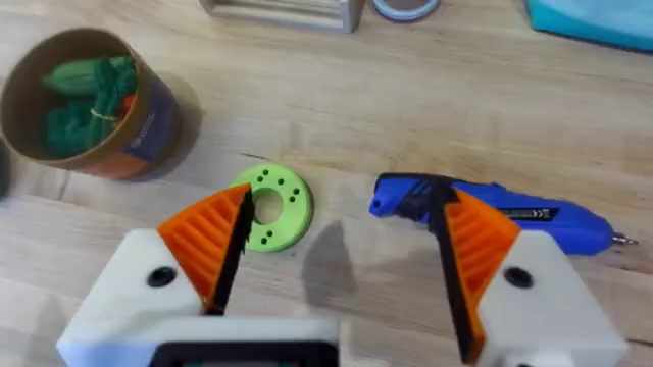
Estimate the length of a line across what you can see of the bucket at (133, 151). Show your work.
Actual size ≈ 13.4 cm
Opposite edges: (78, 171), (107, 32)
Apparent size = sqrt((107 - 78)^2 + (171 - 32)^2) = 142 px
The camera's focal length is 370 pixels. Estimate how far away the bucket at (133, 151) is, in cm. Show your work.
Distance = focal length * actual size / apparent size = 370 * 13.4 / 142 = 34.9 cm
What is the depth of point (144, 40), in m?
0.464
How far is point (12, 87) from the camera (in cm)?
35.2
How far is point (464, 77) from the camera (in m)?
0.400
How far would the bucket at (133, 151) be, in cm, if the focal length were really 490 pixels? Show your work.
Distance = focal length * actual size / apparent size = 490 * 13.4 / 142 = 46.2 cm
